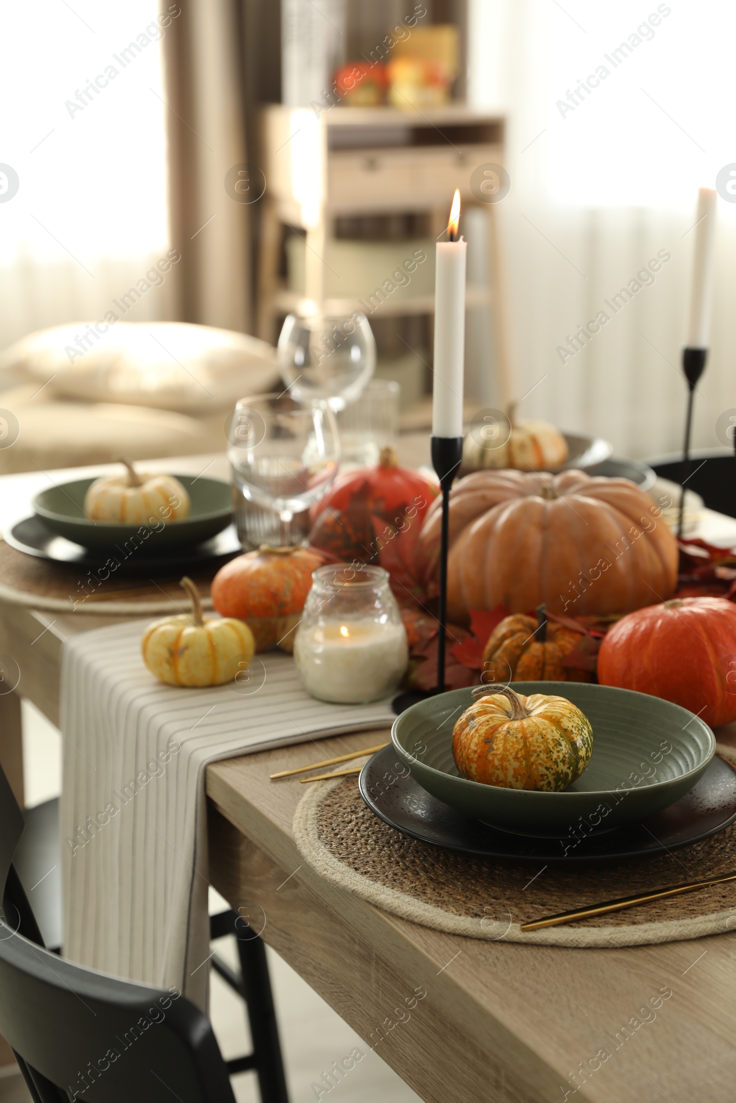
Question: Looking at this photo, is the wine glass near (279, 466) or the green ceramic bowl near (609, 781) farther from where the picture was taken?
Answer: The wine glass.

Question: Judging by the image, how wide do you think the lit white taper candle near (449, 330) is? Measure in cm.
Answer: 1.9 cm.

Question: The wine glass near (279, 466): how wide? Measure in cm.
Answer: 9.7 cm.

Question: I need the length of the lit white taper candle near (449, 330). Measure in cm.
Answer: 17.2 cm.

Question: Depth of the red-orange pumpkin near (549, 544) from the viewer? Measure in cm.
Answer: 143.3 cm.

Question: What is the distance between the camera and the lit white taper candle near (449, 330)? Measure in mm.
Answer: 1273 mm.

